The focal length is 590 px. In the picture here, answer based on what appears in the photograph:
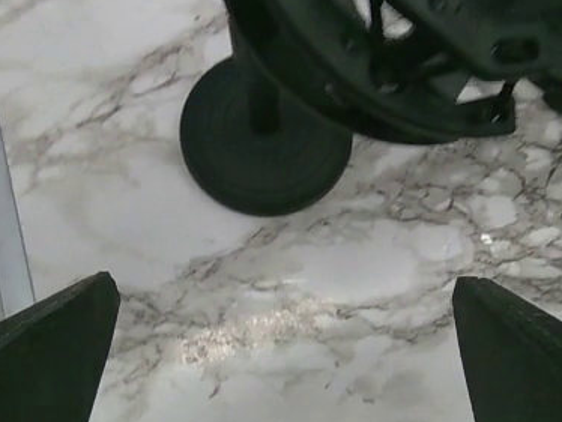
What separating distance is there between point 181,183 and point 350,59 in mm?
268

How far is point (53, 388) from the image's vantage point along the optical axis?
11.5 centimetres

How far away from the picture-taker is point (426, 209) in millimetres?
370

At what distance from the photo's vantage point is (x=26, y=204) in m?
0.378

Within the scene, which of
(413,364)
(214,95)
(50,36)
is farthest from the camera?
(50,36)

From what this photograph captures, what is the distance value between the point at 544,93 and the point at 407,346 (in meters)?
0.190

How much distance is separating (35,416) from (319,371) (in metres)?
0.259

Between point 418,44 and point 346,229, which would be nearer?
point 418,44

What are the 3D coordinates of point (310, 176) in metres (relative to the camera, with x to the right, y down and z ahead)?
(0.018, -0.021, 0.361)

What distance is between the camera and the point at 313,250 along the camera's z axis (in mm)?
366

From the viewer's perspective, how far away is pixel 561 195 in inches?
14.56

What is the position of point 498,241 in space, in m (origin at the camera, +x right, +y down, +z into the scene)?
(0.137, 0.019, 0.364)

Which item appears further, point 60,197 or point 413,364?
point 60,197

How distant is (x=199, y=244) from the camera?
369 millimetres

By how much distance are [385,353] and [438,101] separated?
249 millimetres

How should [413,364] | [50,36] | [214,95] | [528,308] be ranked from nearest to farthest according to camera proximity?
[528,308]
[413,364]
[214,95]
[50,36]

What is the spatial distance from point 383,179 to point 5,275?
24.7cm

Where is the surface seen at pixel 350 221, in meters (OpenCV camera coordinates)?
(0.044, 0.007, 0.370)

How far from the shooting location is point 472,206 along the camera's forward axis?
1.213ft

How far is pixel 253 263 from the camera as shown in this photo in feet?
1.199

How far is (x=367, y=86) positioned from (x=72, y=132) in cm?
30.6

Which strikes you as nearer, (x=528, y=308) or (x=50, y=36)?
(x=528, y=308)

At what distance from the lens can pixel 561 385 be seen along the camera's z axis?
8.6 centimetres
